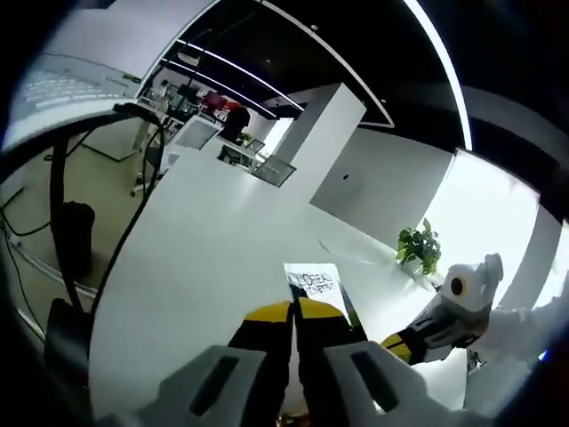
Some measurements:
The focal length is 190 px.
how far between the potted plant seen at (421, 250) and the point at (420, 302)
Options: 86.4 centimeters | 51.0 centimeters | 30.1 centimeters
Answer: 51.0 centimeters
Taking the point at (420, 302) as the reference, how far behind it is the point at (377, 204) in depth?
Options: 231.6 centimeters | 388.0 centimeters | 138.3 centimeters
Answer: 231.6 centimeters
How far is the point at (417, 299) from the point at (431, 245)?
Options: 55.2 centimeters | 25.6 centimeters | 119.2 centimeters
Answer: 55.2 centimeters
